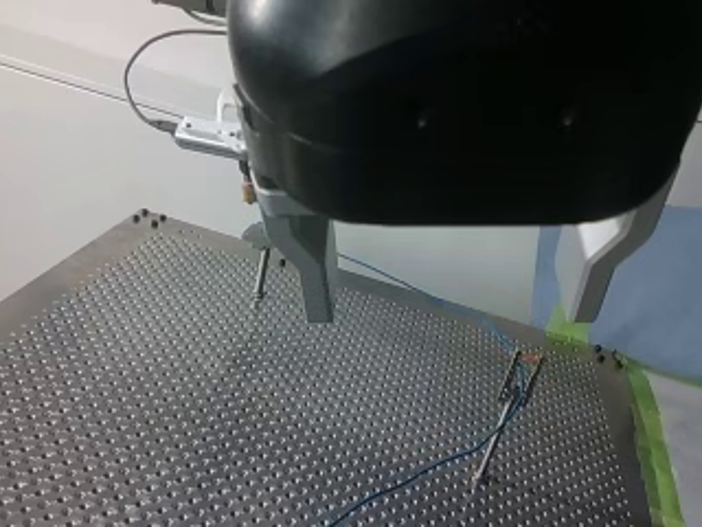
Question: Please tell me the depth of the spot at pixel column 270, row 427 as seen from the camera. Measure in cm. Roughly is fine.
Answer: 72

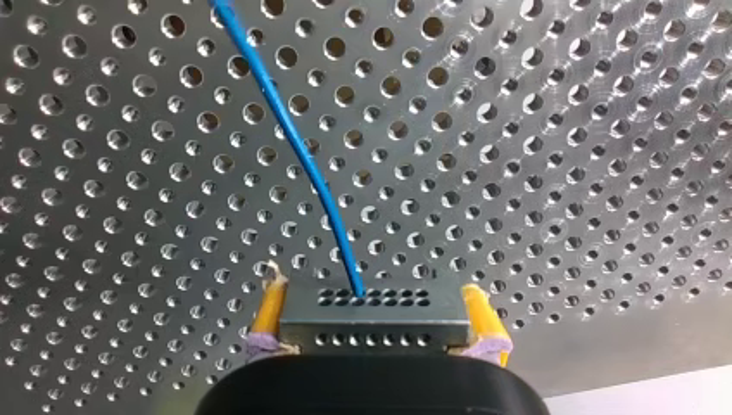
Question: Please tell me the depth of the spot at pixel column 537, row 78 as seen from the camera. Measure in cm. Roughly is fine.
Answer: 22

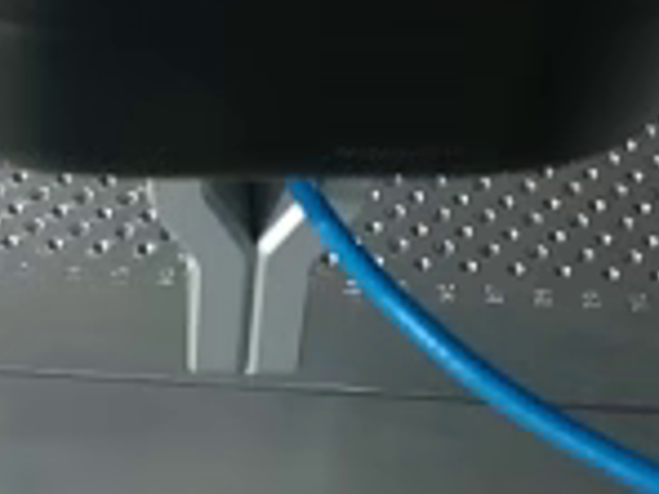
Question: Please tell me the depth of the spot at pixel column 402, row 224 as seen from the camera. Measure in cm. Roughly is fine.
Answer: 61

